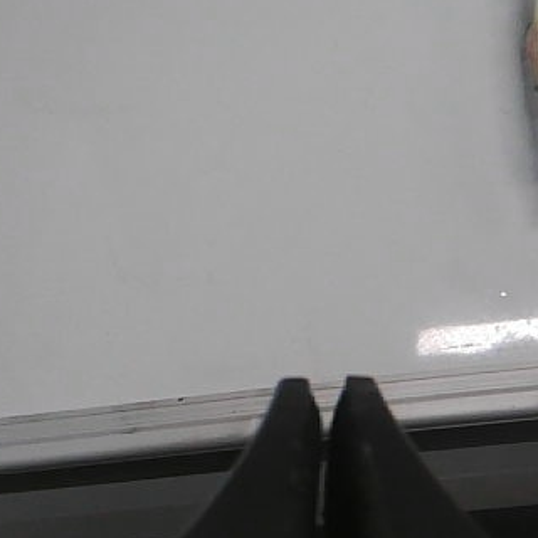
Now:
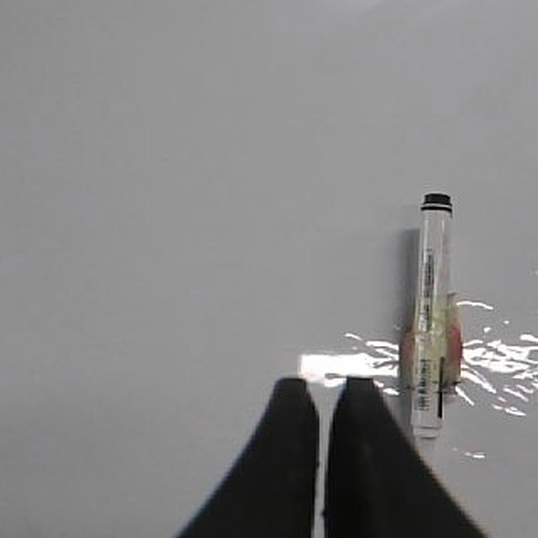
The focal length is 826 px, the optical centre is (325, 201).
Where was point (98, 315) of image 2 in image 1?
[175, 48]
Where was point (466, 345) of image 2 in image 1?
out of view
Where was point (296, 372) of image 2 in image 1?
[402, 90]
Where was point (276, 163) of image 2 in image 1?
out of view
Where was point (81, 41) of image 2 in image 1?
out of view
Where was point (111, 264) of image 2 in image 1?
out of view
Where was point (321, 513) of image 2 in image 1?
on the gripper
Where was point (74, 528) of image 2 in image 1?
[170, 270]
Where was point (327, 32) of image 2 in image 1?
out of view
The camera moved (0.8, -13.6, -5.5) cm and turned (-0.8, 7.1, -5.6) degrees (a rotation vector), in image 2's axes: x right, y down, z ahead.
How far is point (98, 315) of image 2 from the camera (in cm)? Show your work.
Match in image 1: (175, 48)
Lens distortion: small
Corrected for the turn = (175, 48) rotated by (0.8, -7.1, 5.6) degrees = (83, 12)
Parallax in y = 12 - 315 = -303 px
Pixels from centre = 12 - 201 = -189 px
Depth = (focal length · move down - pixels from centre · move ahead) / parallax = (826 · (-13.6) - (-189) · (-5.5)) / (-303) = (-11233.6 - 1039.5) / (-303) = -12273.1 / (-303) = 40.5 cm
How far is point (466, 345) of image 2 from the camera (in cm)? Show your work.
Match in image 1: out of view, so can't triangulate
Estimated depth ≈ 42.2 cm
